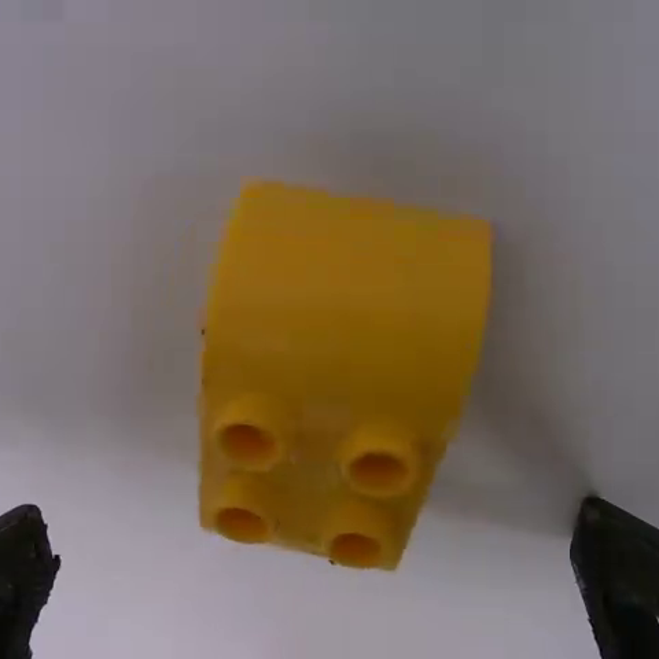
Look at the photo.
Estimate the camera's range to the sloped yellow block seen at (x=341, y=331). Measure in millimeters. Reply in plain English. Looking through the camera, the sloped yellow block seen at (x=341, y=331) is about 60 mm away.
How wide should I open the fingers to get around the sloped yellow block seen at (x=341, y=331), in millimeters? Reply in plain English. To fit around the sloped yellow block seen at (x=341, y=331), the fingers should spread 30 mm.
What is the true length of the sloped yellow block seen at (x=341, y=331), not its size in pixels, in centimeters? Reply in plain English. At its longest, the sloped yellow block seen at (x=341, y=331) measures roughly 5.0 cm.
